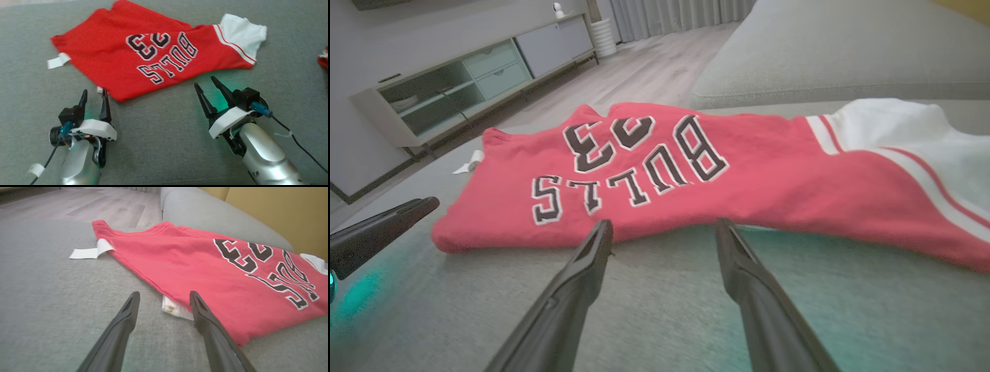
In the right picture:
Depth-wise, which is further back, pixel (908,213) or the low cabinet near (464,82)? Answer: low cabinet near (464,82)
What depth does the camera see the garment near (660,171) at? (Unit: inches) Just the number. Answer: 8.0
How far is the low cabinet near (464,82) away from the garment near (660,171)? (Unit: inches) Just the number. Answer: 85.4
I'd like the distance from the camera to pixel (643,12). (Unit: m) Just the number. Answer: 3.232
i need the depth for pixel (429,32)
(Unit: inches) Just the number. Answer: 65.9
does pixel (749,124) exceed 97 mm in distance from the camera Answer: Yes
